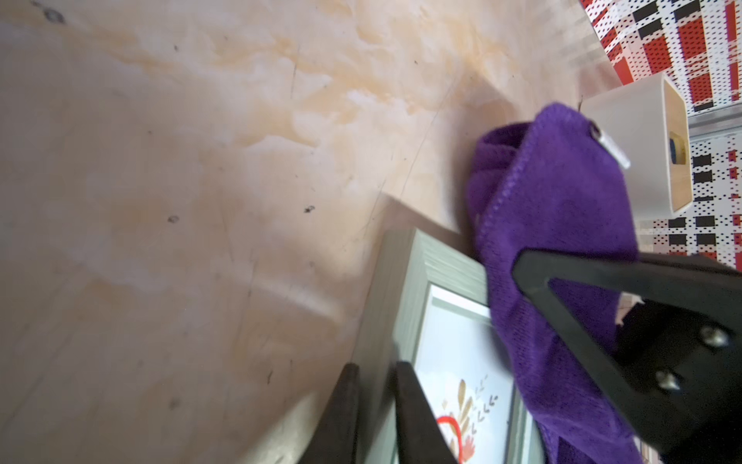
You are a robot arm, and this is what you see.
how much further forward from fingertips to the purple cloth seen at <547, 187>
Around 0.053 m.
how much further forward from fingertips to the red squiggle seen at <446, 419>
Around 0.011 m.
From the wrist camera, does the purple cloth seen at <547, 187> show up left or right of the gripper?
Right.
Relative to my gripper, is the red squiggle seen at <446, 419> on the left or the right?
Right.
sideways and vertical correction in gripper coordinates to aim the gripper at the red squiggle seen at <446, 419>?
0.036 m right, 0.046 m down.
